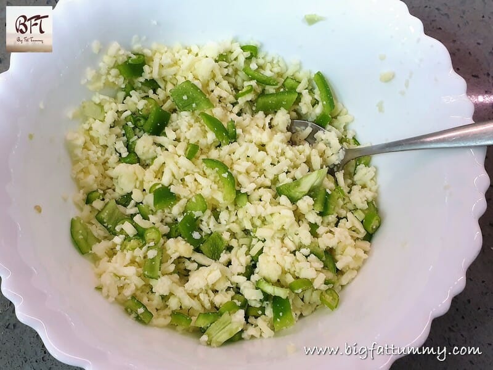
> How far does the green pepper piece @ (302,185) sit from the surface at (481,102) in centimeters?
around 11.0 cm
> Camera distance of the green pepper piece @ (302,185) in centimeters?
around 28.5 cm
> I'd like the distance from the camera to the surface at (84,26). (Unit: centimeters)
around 27.8 cm
> Identify whichever of the surface at (50,197) and the surface at (481,102) lies farther from the camera.
the surface at (481,102)
